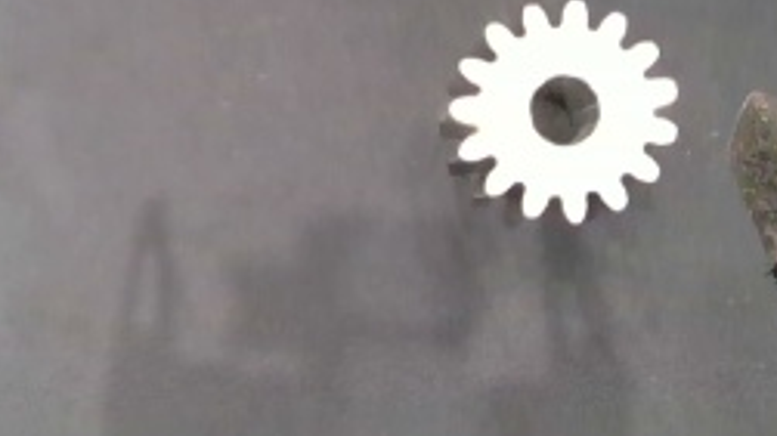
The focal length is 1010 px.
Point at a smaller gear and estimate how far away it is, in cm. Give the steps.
Pixel: (564, 106)
Endpoints: (450, 111), (657, 111)
Span in pixels = 657 - 450 = 207 px
Physical span ≈ 4.7 cm
Distance = focal length * physical span / span in pixels = 1010 * 4.7 / 207 = 22.9 cm
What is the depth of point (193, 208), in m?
0.263
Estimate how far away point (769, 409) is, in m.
0.250
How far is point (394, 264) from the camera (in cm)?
25.9
